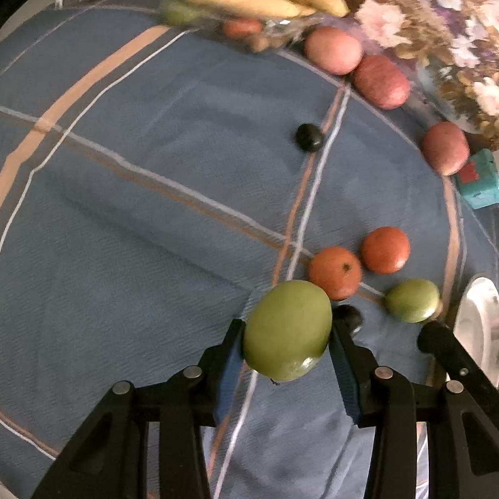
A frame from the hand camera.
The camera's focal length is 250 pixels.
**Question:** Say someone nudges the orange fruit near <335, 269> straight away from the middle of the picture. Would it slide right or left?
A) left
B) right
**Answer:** B

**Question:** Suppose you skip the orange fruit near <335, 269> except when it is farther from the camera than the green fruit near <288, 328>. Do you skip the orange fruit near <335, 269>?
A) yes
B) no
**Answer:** B

